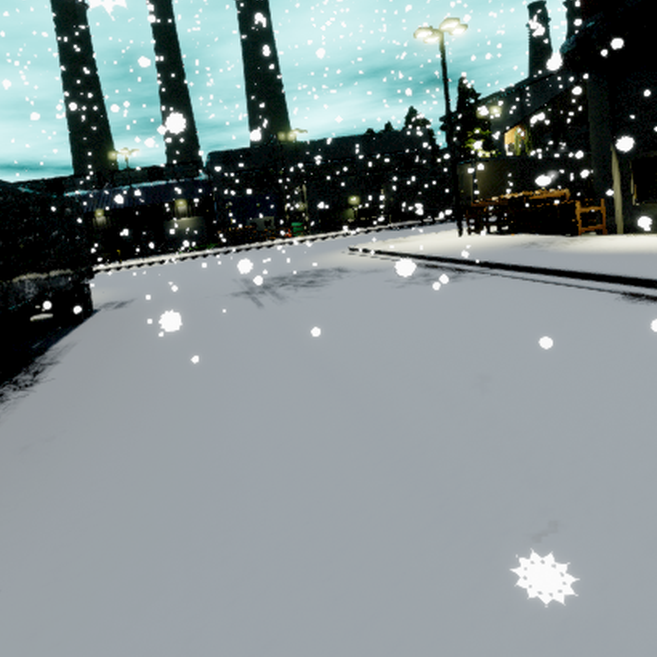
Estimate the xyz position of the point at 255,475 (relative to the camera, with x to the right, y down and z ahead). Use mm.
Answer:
(-716, 1357, 4972)

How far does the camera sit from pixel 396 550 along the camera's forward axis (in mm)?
3787

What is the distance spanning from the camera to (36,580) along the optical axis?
12.3 ft

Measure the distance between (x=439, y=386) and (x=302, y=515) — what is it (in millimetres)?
3009

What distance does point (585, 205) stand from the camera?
20610mm

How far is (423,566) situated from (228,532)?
1.50 meters

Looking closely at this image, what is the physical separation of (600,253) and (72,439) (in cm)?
1350

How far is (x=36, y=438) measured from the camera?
645 cm

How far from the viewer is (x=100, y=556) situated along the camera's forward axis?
3980mm

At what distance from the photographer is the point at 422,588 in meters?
3.40

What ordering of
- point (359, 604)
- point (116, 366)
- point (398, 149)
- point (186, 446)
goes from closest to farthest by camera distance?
point (359, 604)
point (186, 446)
point (116, 366)
point (398, 149)

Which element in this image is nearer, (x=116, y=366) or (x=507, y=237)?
(x=116, y=366)

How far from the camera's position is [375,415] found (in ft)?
19.9

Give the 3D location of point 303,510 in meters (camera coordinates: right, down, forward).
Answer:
(-0.23, 1.45, 4.34)

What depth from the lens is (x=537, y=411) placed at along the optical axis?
18.8ft

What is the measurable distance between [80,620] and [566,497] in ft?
11.5

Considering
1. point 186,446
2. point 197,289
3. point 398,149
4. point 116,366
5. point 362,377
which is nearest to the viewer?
point 186,446

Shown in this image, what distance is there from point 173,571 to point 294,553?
86cm

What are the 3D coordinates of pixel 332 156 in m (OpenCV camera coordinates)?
(0.27, -19.27, 55.44)

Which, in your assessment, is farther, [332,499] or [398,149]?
[398,149]

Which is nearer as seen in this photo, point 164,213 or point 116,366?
point 116,366

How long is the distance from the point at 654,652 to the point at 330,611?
1.64 metres

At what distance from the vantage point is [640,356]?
7037 millimetres
